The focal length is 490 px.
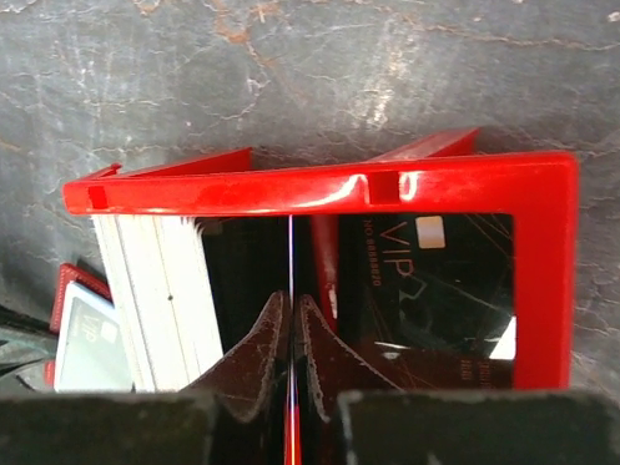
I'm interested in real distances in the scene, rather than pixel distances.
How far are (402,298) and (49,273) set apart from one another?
0.237m

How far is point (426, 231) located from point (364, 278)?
1.17 inches

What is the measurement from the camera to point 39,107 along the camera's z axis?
0.264m

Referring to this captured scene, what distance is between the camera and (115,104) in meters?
0.237

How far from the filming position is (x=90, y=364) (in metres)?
0.286

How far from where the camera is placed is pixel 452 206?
97 millimetres

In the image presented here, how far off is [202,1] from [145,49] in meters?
0.038

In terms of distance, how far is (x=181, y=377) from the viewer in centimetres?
18.5

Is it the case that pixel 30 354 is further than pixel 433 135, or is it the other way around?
pixel 30 354

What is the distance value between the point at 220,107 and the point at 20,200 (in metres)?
0.168

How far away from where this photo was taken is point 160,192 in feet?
0.431

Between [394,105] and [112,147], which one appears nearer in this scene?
[394,105]

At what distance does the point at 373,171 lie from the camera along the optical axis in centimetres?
10.2

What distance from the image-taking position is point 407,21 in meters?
0.166

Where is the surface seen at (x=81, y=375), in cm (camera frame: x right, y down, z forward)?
(-14.0, 8.8, 29.3)

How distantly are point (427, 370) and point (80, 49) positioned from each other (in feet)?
0.716

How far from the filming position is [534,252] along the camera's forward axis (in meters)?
0.093

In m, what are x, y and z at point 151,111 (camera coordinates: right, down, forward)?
(-0.074, -0.057, 0.228)

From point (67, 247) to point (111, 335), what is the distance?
0.202 ft

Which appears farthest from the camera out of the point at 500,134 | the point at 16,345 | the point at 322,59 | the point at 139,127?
the point at 16,345

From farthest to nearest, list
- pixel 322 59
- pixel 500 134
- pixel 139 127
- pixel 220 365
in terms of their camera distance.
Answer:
pixel 139 127 > pixel 322 59 > pixel 500 134 > pixel 220 365

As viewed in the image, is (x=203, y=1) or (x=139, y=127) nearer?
(x=203, y=1)

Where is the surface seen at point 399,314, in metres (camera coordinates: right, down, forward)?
(0.033, 0.030, 0.178)
